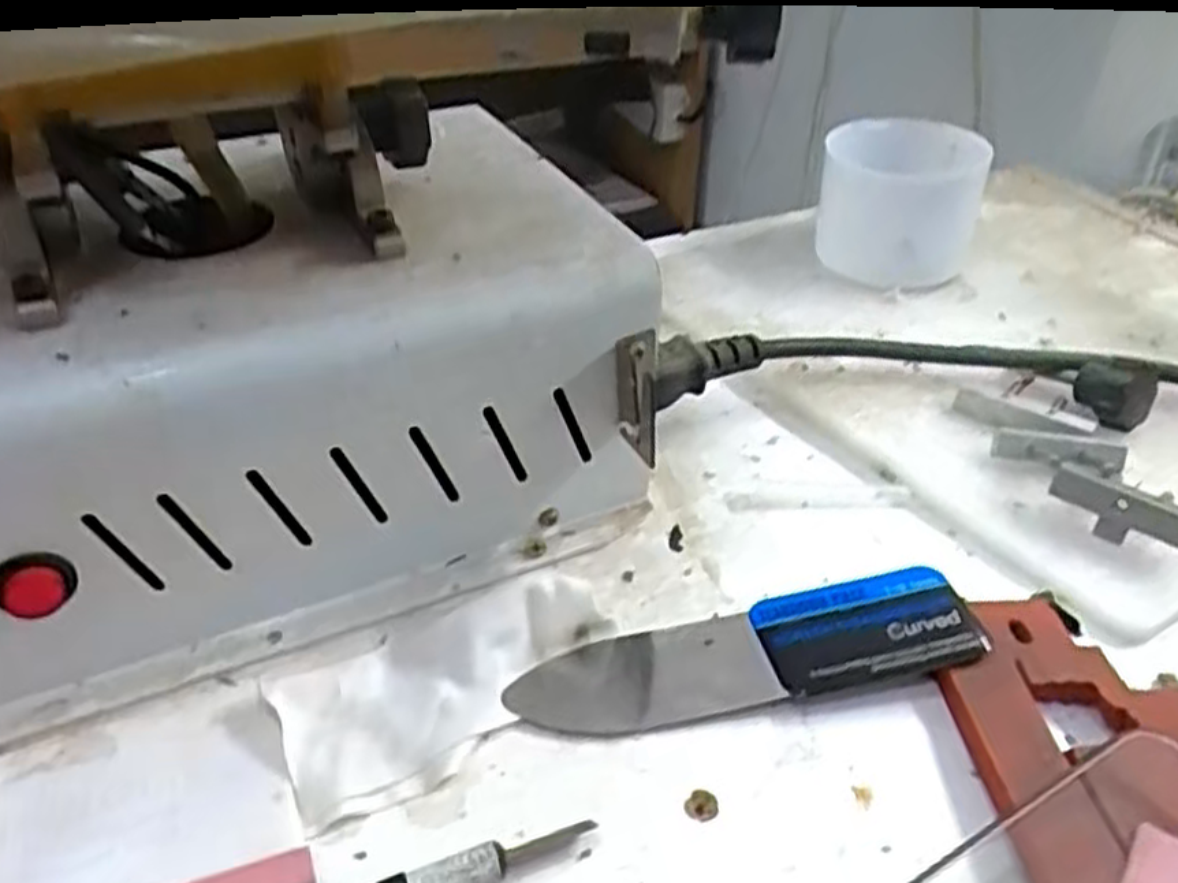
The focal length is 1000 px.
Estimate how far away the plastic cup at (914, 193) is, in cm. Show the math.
Opposite edges: (817, 204), (981, 204)
Real span parallel to the image plane ≈ 6.8 cm
Span in pixels = 981 - 817 = 164 px
Depth = focal length · real span / span in pixels = 1000 · 6.8 / 164 = 41.5 cm
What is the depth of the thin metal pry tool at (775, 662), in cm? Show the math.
Opposite edges: (507, 708), (970, 609)
Real span parallel to the image plane ≈ 12.0 cm
Span in pixels = √((970 - 507)² + (708 - 609)²) = 473 px
Depth = focal length · real span / span in pixels = 1000 · 12.0 / 473 = 25.4 cm
